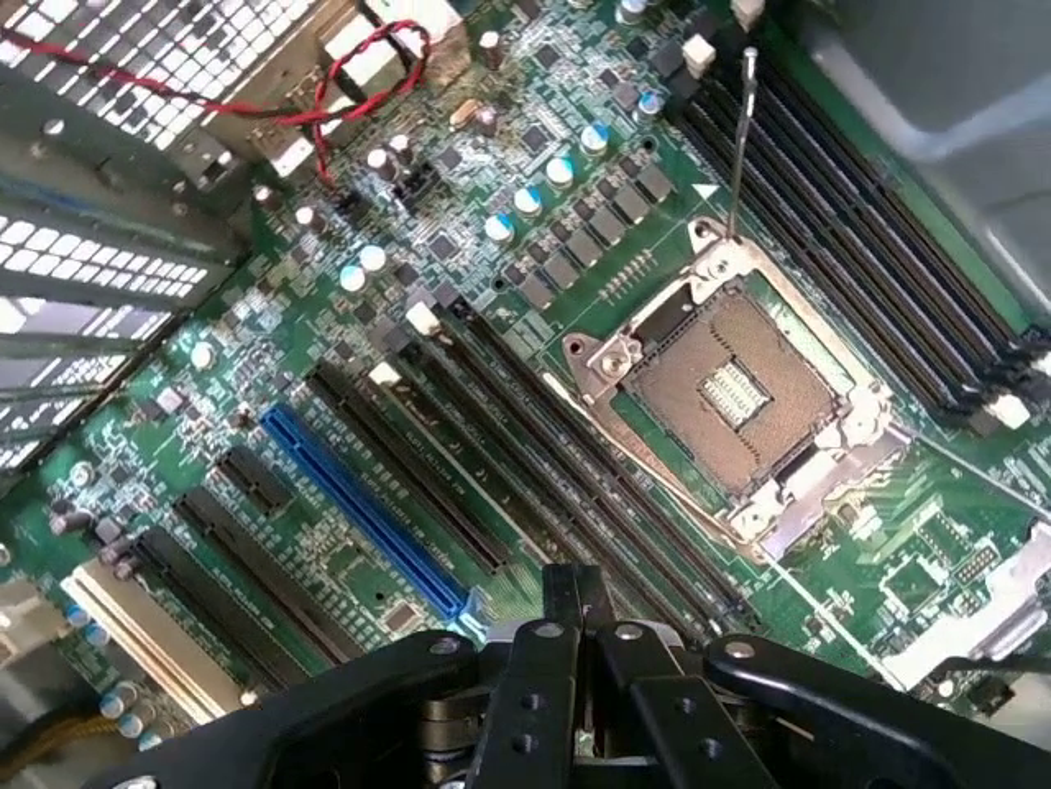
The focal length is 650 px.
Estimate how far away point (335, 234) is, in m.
0.213
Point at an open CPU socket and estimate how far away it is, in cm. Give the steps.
Pixel: (741, 385)
Edge pixels: (648, 302), (825, 499)
Apparent size = √((825 − 648)² + (499 − 302)²) = 265 px
Physical size ≈ 8.5 cm
Depth = focal length × physical size / apparent size = 650 × 8.5 / 265 = 20.8 cm
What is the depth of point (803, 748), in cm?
9.4
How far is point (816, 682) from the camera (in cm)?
9.5
